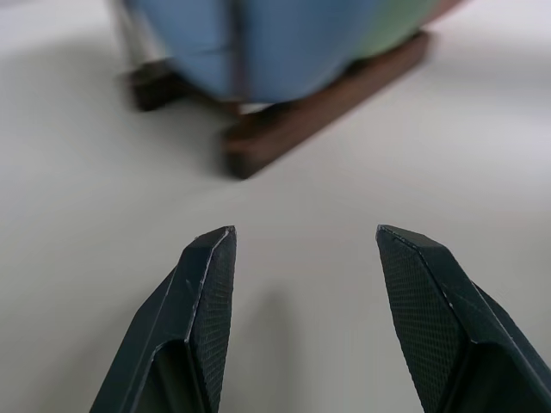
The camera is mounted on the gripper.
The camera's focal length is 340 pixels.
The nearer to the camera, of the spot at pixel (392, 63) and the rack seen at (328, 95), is the rack seen at (328, 95).
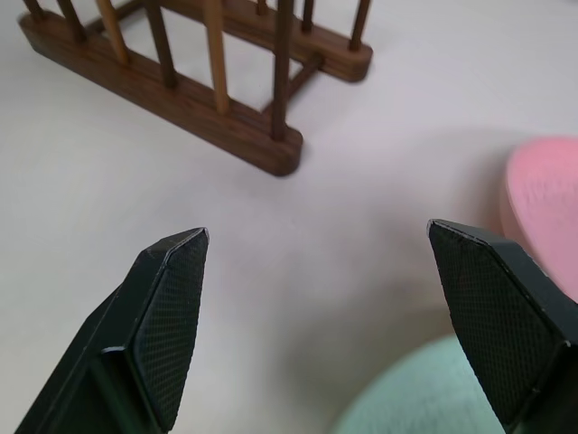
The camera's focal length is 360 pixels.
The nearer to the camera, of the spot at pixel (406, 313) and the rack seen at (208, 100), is the spot at pixel (406, 313).
